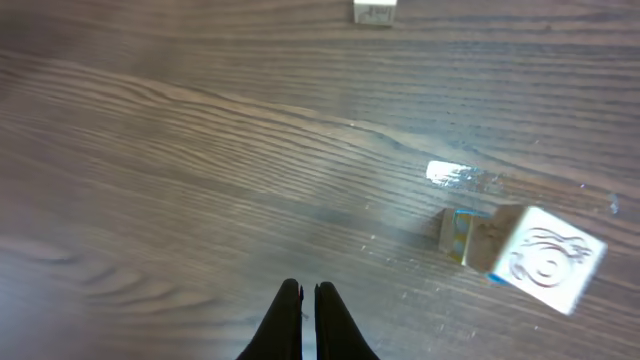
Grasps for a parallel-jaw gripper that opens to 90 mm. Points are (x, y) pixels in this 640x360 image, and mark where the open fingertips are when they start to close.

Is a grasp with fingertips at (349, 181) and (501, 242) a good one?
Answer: No

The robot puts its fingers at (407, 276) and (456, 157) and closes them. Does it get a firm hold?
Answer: No

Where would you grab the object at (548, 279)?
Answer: [[483, 324], [548, 177]]

